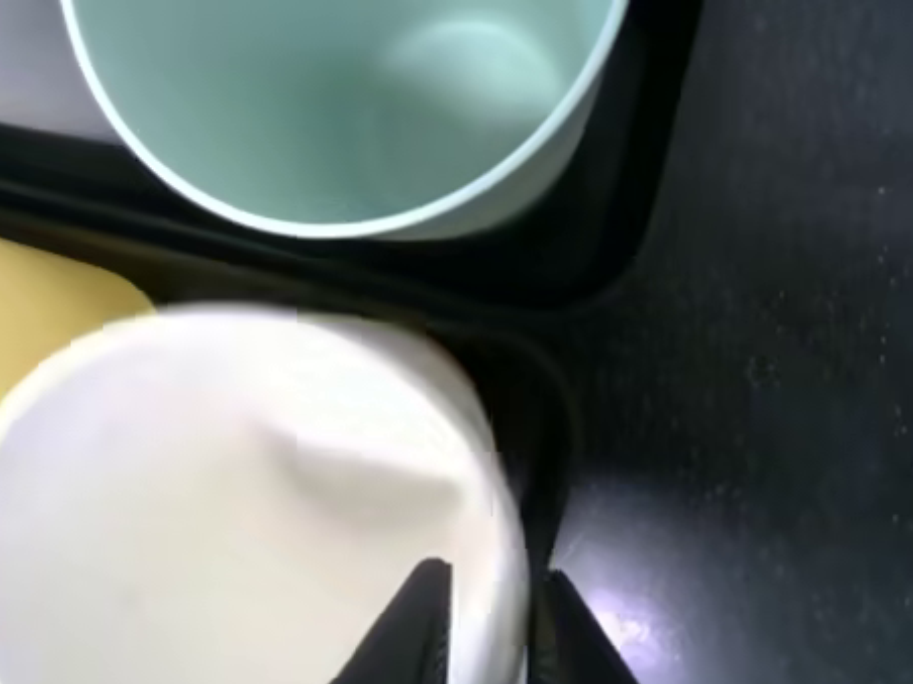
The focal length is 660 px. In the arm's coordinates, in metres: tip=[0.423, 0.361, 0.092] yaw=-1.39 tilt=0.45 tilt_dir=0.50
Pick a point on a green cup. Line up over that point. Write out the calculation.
Green cup: at (340, 118)
Spot straight below the gripper: (534, 490)
Error right in the image ≈ -0.049 m
Error up in the image ≈ 0.089 m
Image right, in the arm's axes = (cos(yaw), sin(yaw)) = (cos(-1.39), sin(-1.39)) = (0.180, -0.984)
Image up, in the arm's axes = (-sin(yaw), cos(yaw)) = (0.984, 0.180)
Move = error right · image right + error up · image up = -0.049 · (0.180, -0.984) + 0.089 · (0.984, 0.180) = (0.079, 0.064) m
New position = tip + move = (0.423, 0.361) + (0.079, 0.064) = (0.502, 0.425) m
Distance to move = √(0.079² + 0.064²) = 0.102 m
Lined up to begin with (within 0.02 m)? 0.102 ≥ 0.02, so no
